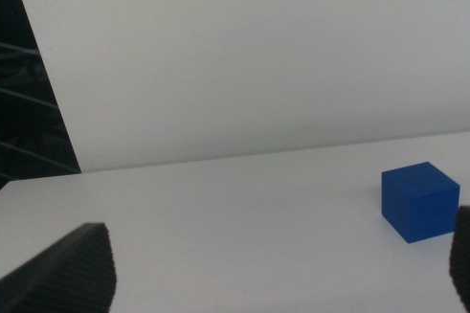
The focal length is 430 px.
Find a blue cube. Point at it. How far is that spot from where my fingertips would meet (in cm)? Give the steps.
Where the fingertips would meet: at (282, 247), depth ≈ 11.9 cm
Blue cube: at (420, 192), depth ≈ 38.9 cm
Ahead = object depth - fingertip depth = 38.9 - 11.9 = 27.0 cm
Right of the fingertips ≈ 13.2 cm
Down from the fingertips ≈ 1.6 cm
Distance = √(ahead² + right² + down²) = √(27.0² + 13.2² + 1.6²) = 30.1 cm
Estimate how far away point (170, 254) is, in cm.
42.7
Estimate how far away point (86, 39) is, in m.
0.567
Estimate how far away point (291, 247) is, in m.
0.417
